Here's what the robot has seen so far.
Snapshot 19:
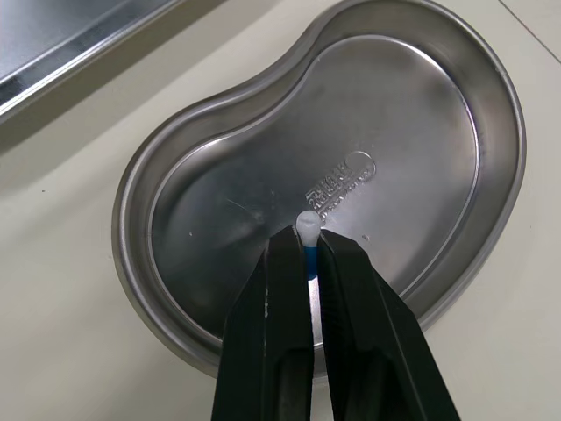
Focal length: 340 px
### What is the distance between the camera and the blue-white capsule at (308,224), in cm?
9.7 cm.

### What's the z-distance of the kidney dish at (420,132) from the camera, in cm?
15.7 cm.

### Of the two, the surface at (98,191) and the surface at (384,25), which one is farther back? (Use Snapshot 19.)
The surface at (384,25).

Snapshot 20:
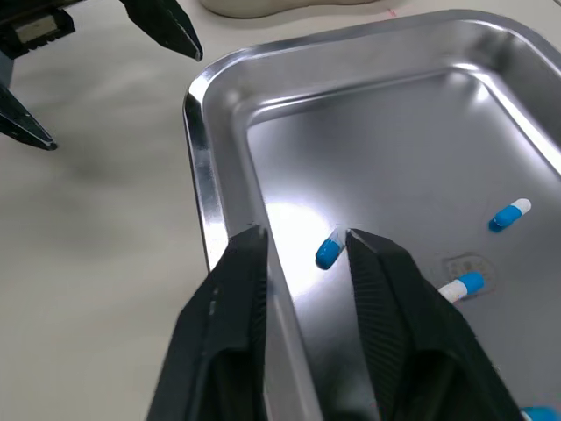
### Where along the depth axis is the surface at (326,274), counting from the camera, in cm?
16.0 cm.

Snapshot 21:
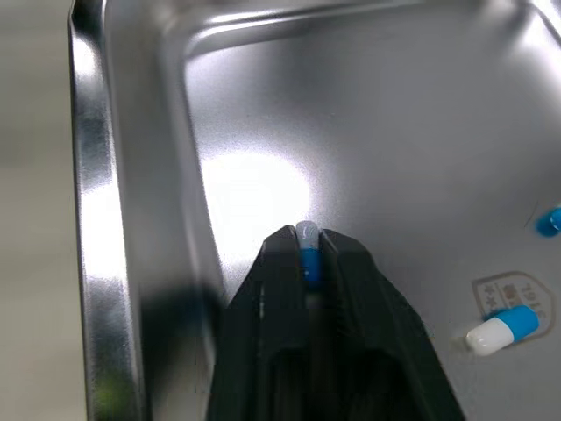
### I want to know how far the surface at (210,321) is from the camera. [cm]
9.8 cm.

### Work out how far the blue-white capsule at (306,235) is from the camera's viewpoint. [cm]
10.4 cm.

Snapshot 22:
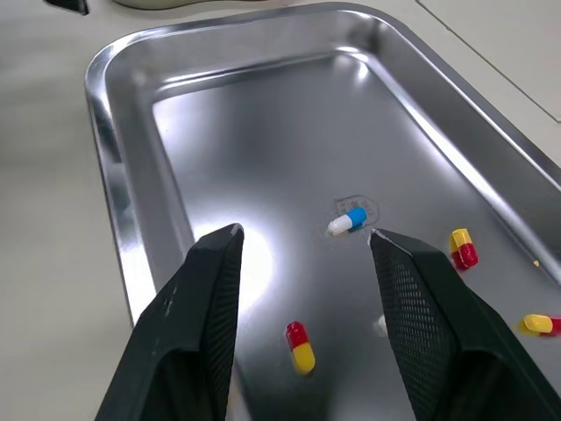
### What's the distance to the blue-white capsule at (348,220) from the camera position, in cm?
17.7 cm.

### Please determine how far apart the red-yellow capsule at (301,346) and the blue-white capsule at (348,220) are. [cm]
6.8 cm.

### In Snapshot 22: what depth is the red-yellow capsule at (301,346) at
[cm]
14.0 cm.

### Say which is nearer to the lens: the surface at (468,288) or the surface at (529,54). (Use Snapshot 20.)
The surface at (468,288).

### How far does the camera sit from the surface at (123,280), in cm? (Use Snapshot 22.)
13.1 cm.

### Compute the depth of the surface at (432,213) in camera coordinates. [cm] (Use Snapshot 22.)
18.7 cm.

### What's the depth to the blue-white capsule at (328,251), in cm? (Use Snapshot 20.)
16.1 cm.

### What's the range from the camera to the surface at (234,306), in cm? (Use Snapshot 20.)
6.5 cm.

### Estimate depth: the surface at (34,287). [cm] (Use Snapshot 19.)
12.4 cm.

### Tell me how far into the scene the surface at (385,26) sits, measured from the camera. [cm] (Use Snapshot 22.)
24.2 cm.

